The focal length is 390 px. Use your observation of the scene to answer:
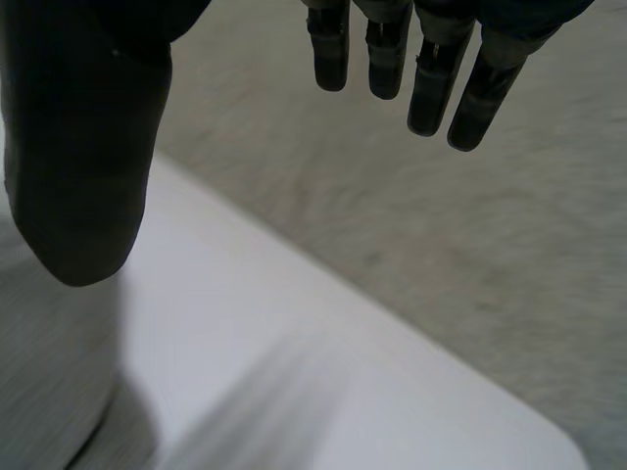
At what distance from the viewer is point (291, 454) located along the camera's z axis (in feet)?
1.23

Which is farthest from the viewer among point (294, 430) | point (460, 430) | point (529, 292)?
point (529, 292)

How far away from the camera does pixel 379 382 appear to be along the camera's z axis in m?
0.53

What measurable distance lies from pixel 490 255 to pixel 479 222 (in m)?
0.06

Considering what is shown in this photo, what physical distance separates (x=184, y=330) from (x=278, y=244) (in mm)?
302

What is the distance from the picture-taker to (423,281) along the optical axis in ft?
2.24

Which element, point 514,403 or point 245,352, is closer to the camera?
point 245,352

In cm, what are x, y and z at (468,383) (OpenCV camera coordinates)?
(25.9, 24.8, 62.7)

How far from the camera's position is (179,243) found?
0.58m

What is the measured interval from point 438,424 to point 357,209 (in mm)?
365

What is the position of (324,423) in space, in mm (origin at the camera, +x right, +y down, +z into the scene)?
(16, 212, 425)

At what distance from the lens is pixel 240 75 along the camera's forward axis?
74.0 centimetres

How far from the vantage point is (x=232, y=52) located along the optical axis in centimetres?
73.7

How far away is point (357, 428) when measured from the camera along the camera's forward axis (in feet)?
1.45

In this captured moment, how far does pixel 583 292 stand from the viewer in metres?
0.59

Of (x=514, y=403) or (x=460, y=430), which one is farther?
(x=514, y=403)

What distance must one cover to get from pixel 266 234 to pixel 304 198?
9.9 centimetres
